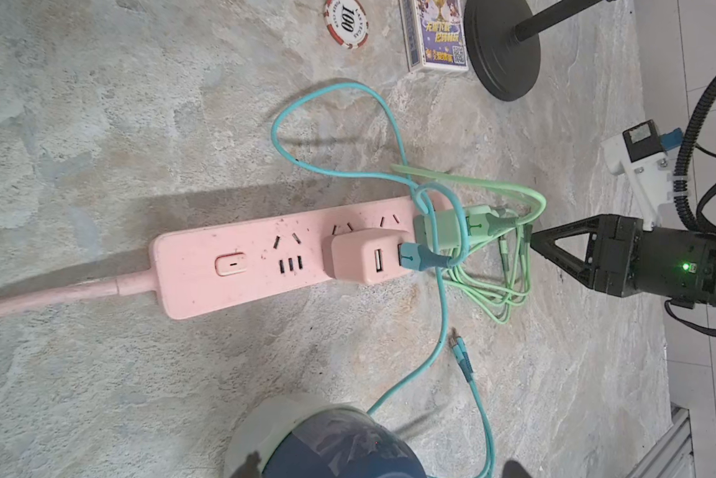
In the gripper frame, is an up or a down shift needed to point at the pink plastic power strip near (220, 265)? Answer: Down
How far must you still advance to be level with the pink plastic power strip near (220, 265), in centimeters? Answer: 13.5 cm
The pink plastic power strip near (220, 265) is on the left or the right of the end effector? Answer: Left
